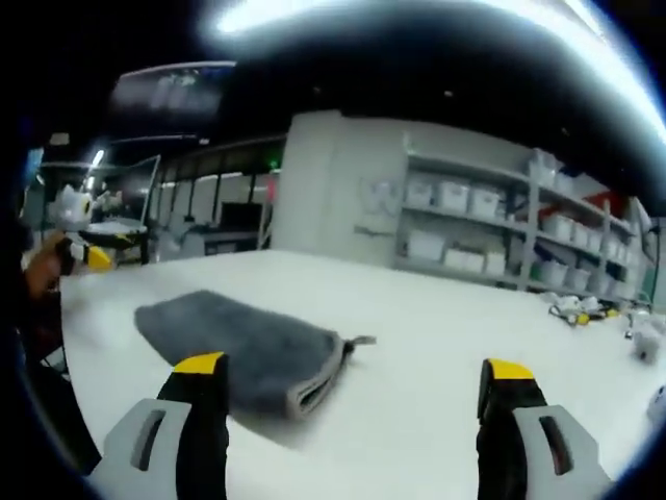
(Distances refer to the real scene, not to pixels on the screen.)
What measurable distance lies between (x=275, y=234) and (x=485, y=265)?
2.677 metres

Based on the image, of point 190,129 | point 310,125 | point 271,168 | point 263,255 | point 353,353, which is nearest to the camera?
point 353,353

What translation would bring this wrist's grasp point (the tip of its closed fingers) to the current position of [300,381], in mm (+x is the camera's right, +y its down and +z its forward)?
(-56, 60, 55)

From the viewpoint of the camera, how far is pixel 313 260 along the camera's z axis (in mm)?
1115

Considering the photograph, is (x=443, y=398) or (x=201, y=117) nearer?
(x=443, y=398)

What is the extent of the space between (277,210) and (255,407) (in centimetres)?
293.8

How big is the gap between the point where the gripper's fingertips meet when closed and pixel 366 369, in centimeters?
17.7

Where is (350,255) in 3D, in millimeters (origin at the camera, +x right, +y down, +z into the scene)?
(35, -45, 2883)

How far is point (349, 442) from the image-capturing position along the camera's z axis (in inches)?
5.87

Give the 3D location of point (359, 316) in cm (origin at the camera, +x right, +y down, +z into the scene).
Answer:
(2.6, 12.4, 47.2)

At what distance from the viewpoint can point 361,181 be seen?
9.072ft

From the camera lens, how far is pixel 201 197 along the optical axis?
156.93 inches

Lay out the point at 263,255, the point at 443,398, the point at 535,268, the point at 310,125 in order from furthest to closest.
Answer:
1. the point at 310,125
2. the point at 535,268
3. the point at 263,255
4. the point at 443,398

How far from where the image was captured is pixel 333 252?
2924 mm

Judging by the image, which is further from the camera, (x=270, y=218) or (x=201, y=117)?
(x=270, y=218)

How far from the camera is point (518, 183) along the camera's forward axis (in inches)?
73.34

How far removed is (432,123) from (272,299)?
3.069m

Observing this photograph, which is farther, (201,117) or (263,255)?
(263,255)

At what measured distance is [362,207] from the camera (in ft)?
9.160

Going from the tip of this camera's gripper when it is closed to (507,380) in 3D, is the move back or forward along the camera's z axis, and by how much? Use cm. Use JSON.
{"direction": "back", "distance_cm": 6.0}

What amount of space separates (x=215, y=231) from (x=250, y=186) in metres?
1.885

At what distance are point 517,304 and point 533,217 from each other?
1.727 m

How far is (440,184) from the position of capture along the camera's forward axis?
1966mm

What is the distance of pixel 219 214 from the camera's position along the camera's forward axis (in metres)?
3.895

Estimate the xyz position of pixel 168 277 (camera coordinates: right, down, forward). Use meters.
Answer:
(-0.513, 0.053, 0.475)

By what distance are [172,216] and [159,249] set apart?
47.4 centimetres

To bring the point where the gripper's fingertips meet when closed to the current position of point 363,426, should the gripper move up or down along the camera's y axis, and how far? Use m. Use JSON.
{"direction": "down", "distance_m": 0.109}
